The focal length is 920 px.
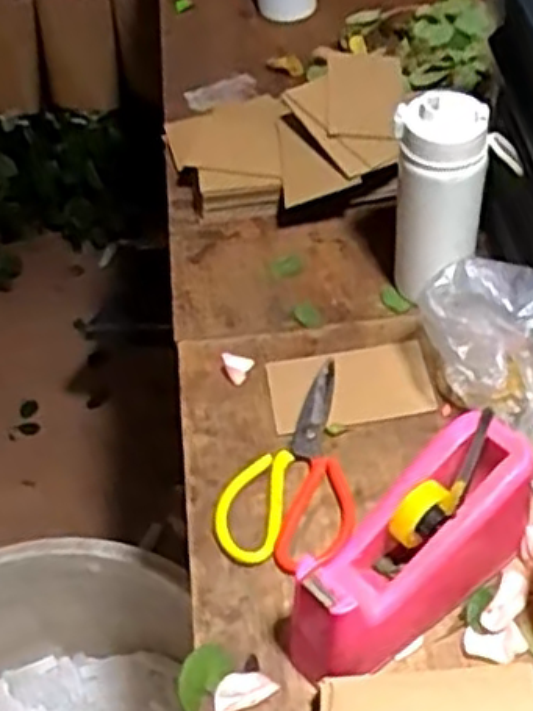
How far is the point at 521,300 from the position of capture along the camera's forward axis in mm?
738

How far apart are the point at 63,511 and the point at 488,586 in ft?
3.95

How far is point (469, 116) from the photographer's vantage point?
745 mm

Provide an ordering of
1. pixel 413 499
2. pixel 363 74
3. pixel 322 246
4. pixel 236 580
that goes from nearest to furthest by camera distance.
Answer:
pixel 413 499
pixel 236 580
pixel 322 246
pixel 363 74

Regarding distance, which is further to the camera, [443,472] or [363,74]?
[363,74]

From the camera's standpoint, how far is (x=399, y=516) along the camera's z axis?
617mm

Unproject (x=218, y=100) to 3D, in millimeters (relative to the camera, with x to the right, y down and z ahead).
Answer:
(-54, -296, 1120)

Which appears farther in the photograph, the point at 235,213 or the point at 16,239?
the point at 16,239

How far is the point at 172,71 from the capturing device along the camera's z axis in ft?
3.93

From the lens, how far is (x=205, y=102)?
112.2 cm

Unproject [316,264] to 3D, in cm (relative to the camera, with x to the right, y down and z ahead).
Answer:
(5.1, -8.9, 92.5)

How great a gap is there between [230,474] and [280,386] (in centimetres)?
10.1

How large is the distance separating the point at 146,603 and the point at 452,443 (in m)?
0.70

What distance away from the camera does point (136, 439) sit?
1.77 m

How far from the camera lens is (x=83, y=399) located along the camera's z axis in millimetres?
1867

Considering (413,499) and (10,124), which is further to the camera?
(10,124)

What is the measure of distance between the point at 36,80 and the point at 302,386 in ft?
5.64

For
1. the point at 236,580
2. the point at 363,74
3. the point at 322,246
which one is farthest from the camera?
the point at 363,74

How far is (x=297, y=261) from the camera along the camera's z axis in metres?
0.93

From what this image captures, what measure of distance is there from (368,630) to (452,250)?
1.228 feet

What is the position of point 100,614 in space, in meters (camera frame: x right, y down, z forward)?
(-0.227, 0.360, 1.271)

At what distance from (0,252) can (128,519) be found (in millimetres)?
767

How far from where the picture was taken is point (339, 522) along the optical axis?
0.72m
